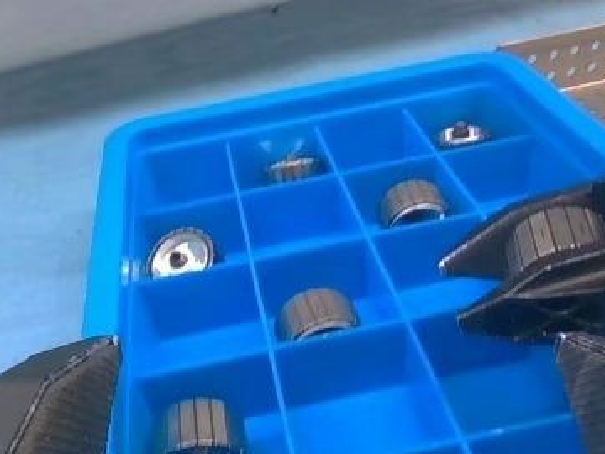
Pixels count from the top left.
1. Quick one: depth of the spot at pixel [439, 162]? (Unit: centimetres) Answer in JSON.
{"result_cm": 34.1}
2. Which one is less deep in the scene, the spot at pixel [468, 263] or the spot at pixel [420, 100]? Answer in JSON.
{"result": "spot at pixel [468, 263]"}
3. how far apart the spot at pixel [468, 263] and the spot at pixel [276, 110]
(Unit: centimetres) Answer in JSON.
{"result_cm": 18.0}
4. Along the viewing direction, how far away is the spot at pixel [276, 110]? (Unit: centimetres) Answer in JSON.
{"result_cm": 38.0}
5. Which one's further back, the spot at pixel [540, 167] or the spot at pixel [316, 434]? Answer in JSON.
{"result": "spot at pixel [540, 167]"}
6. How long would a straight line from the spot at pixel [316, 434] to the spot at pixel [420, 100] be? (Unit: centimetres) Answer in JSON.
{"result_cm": 21.9}
